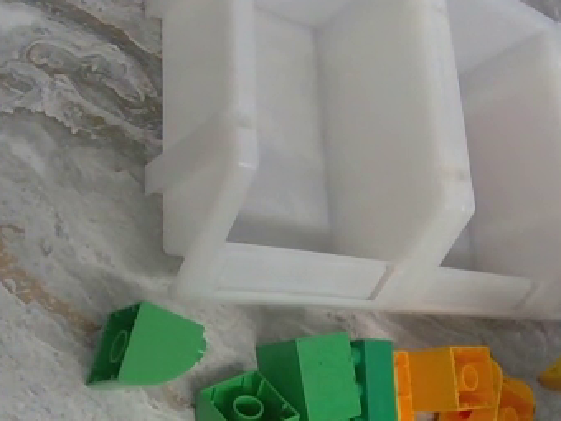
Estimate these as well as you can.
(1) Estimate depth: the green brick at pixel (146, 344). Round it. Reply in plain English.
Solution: I'd say 0.24 metres.
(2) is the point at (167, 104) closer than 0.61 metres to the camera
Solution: Yep
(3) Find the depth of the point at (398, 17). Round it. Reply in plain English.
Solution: About 0.33 metres.
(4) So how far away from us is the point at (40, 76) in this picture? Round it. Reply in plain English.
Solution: About 0.28 metres.
